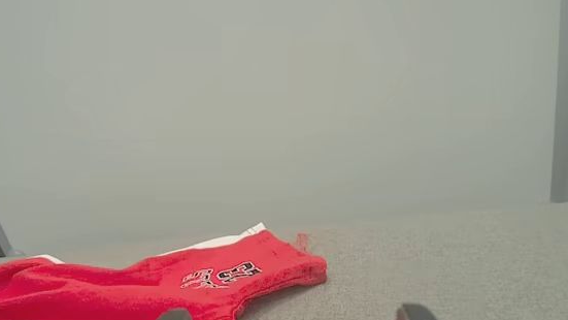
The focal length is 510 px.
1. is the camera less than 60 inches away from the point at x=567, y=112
Yes
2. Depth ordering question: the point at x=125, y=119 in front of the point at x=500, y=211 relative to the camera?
No
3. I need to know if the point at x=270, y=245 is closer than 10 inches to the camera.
No
